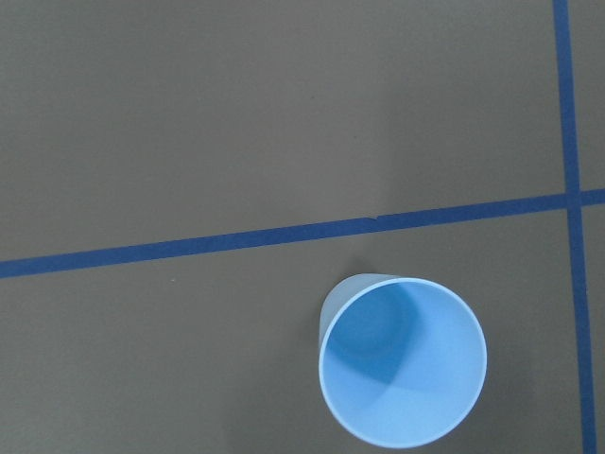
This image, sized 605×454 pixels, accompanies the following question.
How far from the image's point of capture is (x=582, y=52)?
0.288 meters

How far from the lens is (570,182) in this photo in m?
0.292

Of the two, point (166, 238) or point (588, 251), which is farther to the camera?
point (588, 251)

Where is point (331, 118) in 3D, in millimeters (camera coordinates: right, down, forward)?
(18, -70, 278)

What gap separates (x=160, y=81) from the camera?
26.9 cm

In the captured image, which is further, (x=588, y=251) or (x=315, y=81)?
(x=588, y=251)

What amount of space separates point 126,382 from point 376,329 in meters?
0.162

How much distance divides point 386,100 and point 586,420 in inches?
10.24

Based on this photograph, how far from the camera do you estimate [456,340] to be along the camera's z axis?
0.230 m

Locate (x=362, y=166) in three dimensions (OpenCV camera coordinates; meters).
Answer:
(0.038, -0.040, 0.281)

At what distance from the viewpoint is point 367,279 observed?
24.7 centimetres

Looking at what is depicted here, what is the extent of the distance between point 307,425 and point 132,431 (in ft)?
0.368

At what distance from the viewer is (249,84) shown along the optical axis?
10.74 inches

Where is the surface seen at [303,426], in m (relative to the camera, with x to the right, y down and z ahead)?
(0.001, 0.129, 0.288)

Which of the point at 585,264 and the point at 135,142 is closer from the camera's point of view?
the point at 135,142

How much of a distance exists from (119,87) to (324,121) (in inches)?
5.01

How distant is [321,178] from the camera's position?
0.917 feet

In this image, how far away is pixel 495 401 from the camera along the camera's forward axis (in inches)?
11.71

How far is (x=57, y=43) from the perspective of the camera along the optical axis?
0.862 ft

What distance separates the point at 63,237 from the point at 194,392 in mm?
126

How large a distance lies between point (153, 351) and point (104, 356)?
0.030 m
